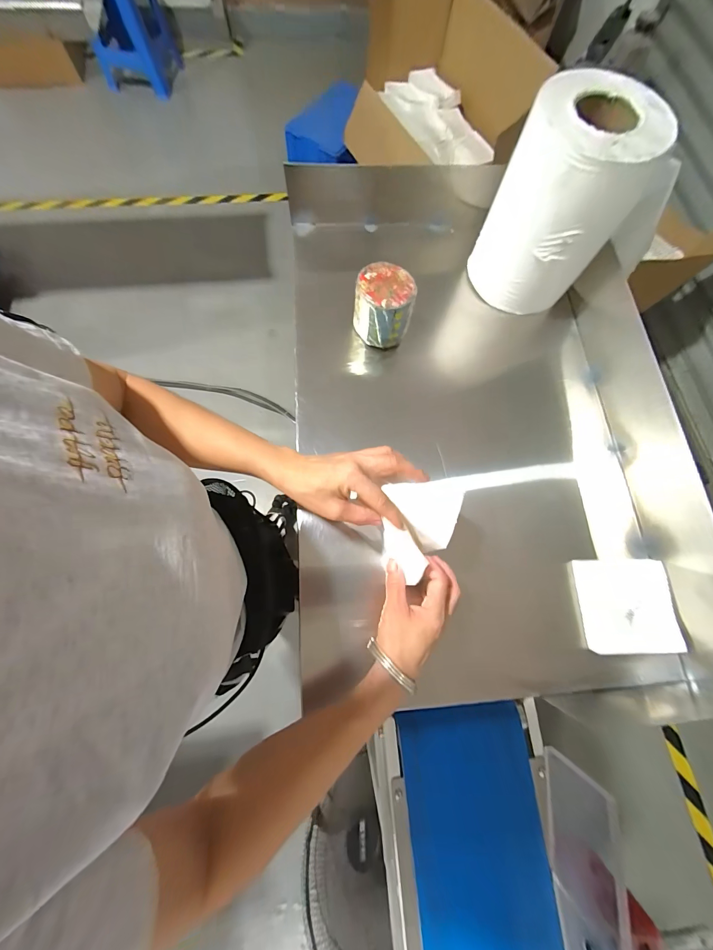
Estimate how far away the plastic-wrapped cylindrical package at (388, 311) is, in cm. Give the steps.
Opposite edges: (385, 262), (385, 350)
True size ≈ 14.0 cm
Size in pixels = 350 - 262 = 88 px
Focal length ≈ 330 px
Distance = focal length * true size / size in pixels = 330 * 14.0 / 88 = 52.5 cm
